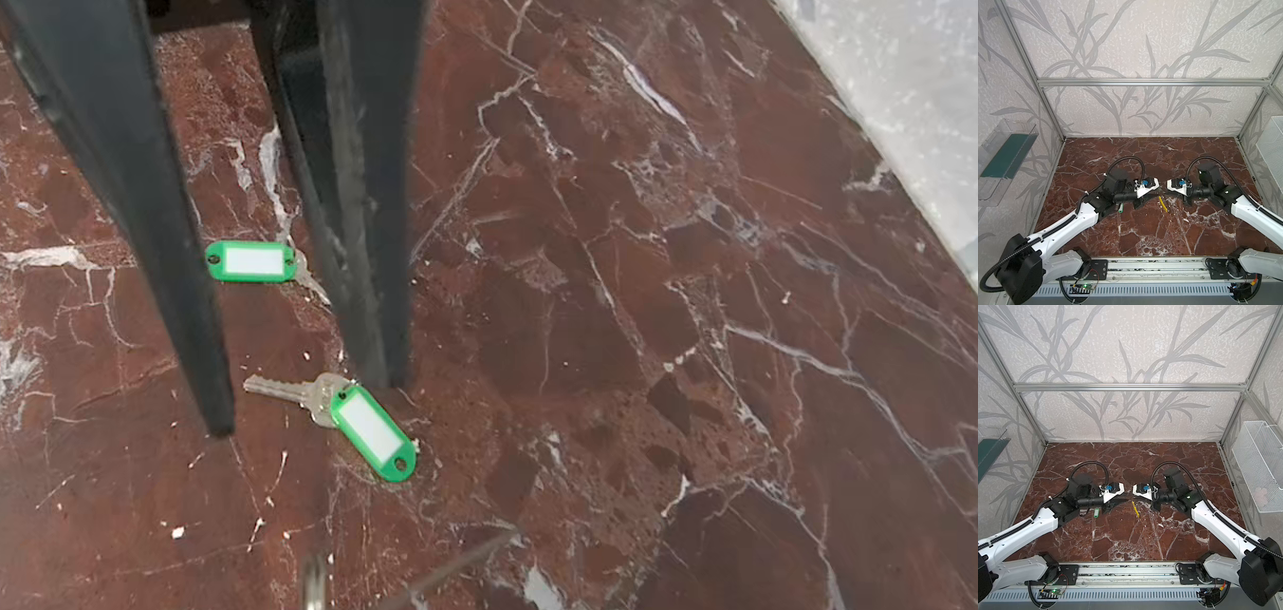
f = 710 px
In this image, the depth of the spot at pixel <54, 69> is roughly 7.0 cm.
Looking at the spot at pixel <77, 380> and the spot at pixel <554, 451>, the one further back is the spot at pixel <554, 451>.
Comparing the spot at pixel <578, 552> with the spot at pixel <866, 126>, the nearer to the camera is the spot at pixel <578, 552>.
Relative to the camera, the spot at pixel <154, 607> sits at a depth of 26.2 cm.
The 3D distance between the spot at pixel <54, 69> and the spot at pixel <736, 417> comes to 41.1 cm.
